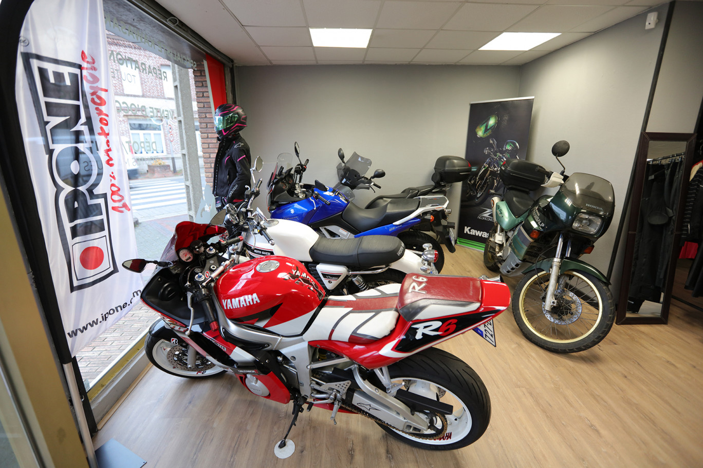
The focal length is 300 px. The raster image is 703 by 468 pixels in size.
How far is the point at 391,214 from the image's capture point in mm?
2686

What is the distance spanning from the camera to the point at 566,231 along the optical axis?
6.51 feet

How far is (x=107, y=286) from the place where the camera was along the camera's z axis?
1.31 metres

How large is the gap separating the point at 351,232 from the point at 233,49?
236 cm

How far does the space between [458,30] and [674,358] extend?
9.77 feet

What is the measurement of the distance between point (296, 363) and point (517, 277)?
2.82 meters

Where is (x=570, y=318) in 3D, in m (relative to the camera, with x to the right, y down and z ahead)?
(1.49, 0.58, 2.06)

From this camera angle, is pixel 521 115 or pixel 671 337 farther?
pixel 521 115

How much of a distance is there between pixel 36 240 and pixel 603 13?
3.68m

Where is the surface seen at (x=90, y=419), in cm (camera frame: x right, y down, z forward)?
(-124, 88, 144)

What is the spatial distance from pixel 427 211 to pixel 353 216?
669 millimetres

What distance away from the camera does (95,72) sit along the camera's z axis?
123 centimetres

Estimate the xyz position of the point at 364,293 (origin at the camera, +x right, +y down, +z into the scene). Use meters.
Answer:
(0.06, 0.27, 1.36)

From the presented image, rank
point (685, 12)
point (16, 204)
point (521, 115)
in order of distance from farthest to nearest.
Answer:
point (521, 115) > point (685, 12) > point (16, 204)

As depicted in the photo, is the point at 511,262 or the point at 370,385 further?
the point at 511,262

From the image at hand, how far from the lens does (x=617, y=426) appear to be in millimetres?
1507

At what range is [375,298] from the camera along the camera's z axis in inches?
51.0

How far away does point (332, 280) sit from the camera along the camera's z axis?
1.96 m

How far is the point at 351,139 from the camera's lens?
4254mm

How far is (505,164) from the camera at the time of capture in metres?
2.95

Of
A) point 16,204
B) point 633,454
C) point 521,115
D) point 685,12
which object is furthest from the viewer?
point 521,115

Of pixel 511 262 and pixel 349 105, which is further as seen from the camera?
pixel 349 105

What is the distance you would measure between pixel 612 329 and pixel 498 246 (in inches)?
40.6
